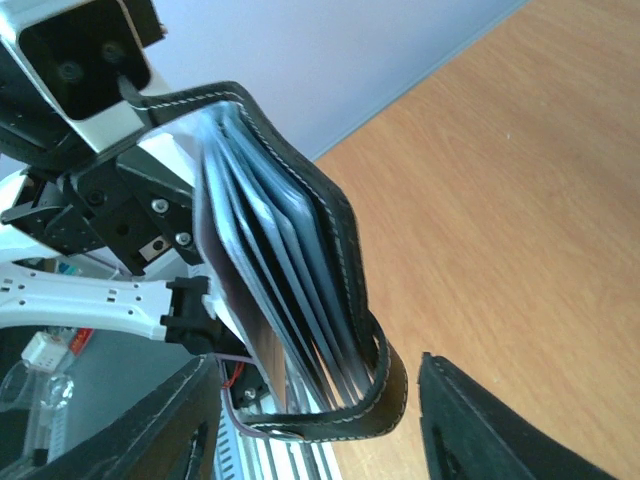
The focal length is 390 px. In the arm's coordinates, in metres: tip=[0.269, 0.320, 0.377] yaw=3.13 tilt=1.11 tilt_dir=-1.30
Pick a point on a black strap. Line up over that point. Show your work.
Black strap: pixel (350, 421)
Where the gripper would land: (355, 393)
Offset right in the image ≈ -0.002 m
Offset up in the image ≈ -0.007 m
Image right, in the arm's axes = (cos(yaw), sin(yaw)) = (cos(3.13), sin(3.13)) = (-1.000, 0.012)
Image up, in the arm's axes = (-sin(yaw), cos(yaw)) = (-0.012, -1.000)
Move = offset right × image right + offset up × image up = -0.002 × (-1.000, 0.012) + (-0.007) × (-0.012, -1.000) = (0.002, 0.007) m
New position = tip + move = (0.269, 0.320) + (0.002, 0.007) = (0.271, 0.327) m
Distance to move = √(0.002² + 0.007²) = 0.007 m
Lined up before the move (within 0.02 m)? 0.007 < 0.02, so yes
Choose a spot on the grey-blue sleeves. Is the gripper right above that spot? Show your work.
Grey-blue sleeves: pixel (287, 250)
Where the gripper would land: (355, 393)
Offset right in the image ≈ 0.001 m
Offset up in the image ≈ 0.027 m
Image right, in the arm's axes = (cos(yaw), sin(yaw)) = (cos(3.13), sin(3.13)) = (-1.000, 0.012)
Image up, in the arm's axes = (-sin(yaw), cos(yaw)) = (-0.012, -1.000)
Move = offset right × image right + offset up × image up = 0.001 × (-1.000, 0.012) + 0.027 × (-0.012, -1.000) = (-0.001, -0.027) m
New position = tip + move = (0.269, 0.320) + (-0.001, -0.027) = (0.268, 0.293) m
Distance to move = √((-0.001)² + (-0.027)²) = 0.027 m
Lined up (within 0.02 m)? 0.027 ≥ 0.02, so no
